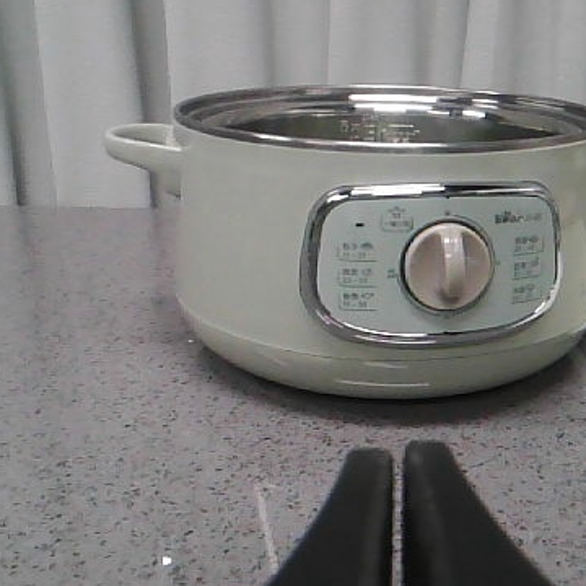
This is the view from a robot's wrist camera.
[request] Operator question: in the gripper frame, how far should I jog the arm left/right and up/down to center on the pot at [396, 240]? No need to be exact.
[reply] Move the gripper 1 cm to the right and 3 cm down.
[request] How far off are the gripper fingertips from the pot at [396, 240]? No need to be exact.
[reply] 24 cm, roughly.
